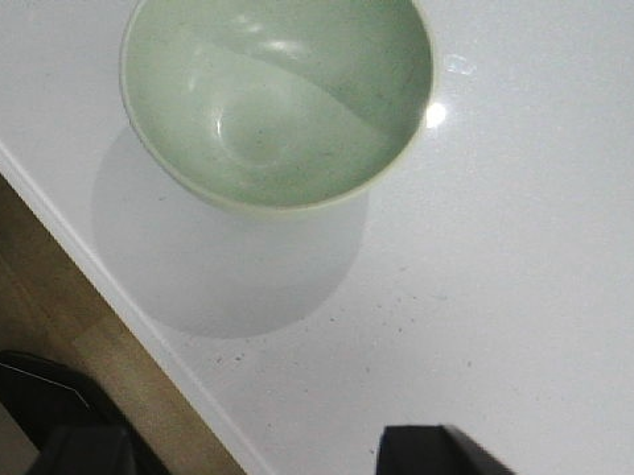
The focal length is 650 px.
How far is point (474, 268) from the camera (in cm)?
31.8
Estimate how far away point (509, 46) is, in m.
0.35
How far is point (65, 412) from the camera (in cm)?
100.6
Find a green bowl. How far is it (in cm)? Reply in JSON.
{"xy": [272, 104], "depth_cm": 33.3}
